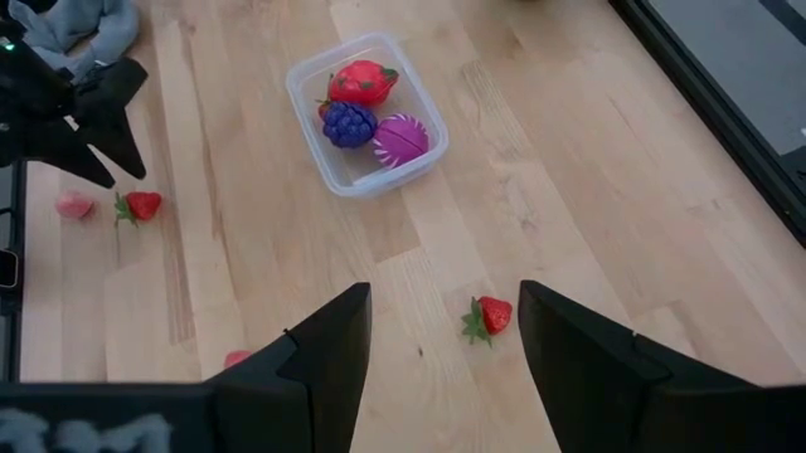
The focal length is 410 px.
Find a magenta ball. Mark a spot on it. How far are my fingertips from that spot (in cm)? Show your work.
Where the fingertips would meet: pixel (444, 299), depth: about 10.9 cm
Magenta ball: pixel (401, 134), depth: about 38.2 cm
Forward = object depth - fingertip depth = 38.2 - 10.9 = 27.3 cm
Right of the fingertips: about -1.4 cm
Down from the fingertips: about -10.8 cm
Straight-line distance = sqrt(forward^2 + right^2 + down^2) = sqrt(27.3^2 + (-1.4)^2 + (-10.8)^2) = 29.4 cm
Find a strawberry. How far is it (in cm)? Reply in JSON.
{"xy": [488, 318], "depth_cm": 33.4}
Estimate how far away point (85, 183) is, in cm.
47.7
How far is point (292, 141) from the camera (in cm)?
45.5
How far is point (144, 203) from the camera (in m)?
0.436
